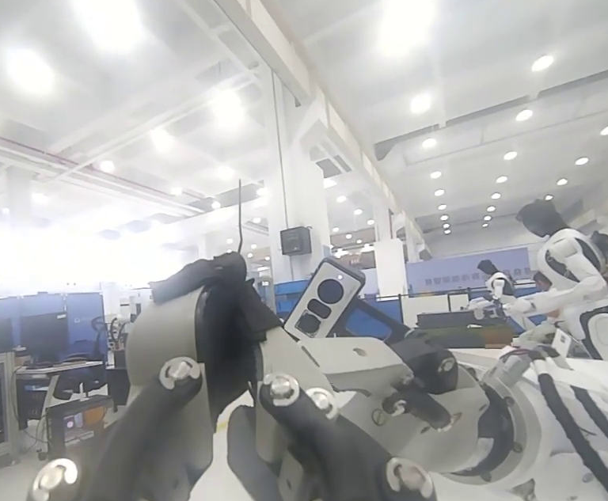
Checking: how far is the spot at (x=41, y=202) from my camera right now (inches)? around 394.2 in
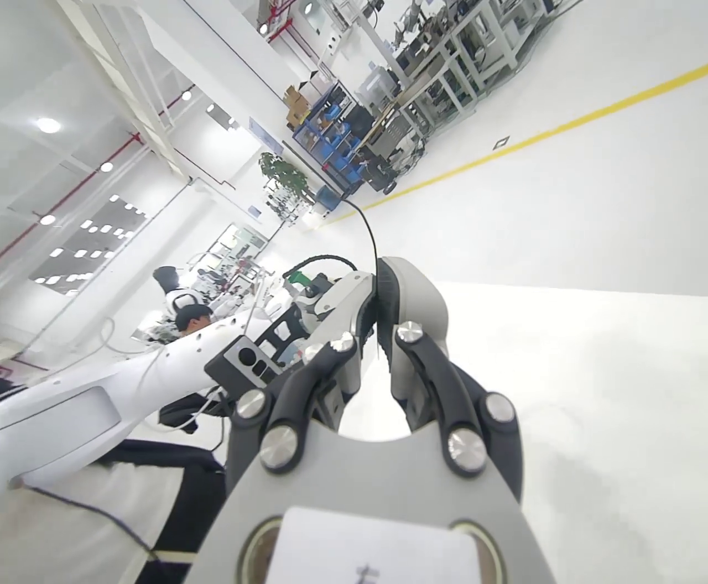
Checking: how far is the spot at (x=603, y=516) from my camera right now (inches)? around 9.4 in
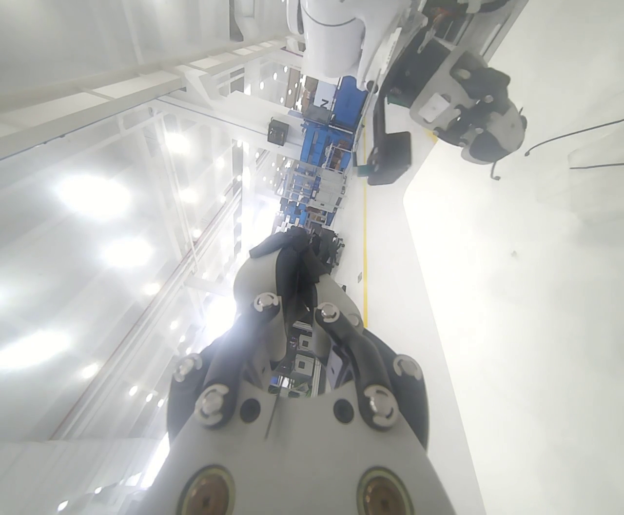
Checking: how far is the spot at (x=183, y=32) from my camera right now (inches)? around 282.0 in
